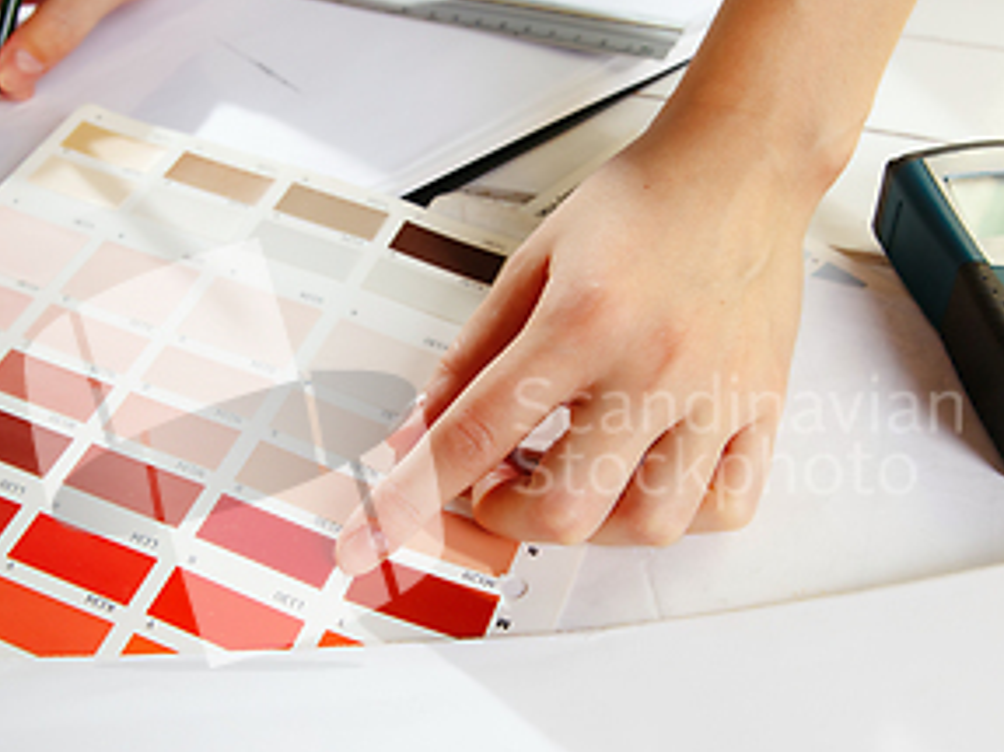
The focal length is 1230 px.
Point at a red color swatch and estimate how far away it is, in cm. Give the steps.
Location: (425, 599)
Edge pixels: (355, 582), (491, 617)
Span in pixels = √((491 - 355)² + (617 - 582)²) = 140 px
Actual span ≈ 4.0 cm
Distance from the camera = focal length · actual span / span in pixels = 1230 · 4.0 / 140 = 35.1 cm
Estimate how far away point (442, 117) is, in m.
0.485
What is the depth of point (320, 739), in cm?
31.7
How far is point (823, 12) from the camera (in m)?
0.395
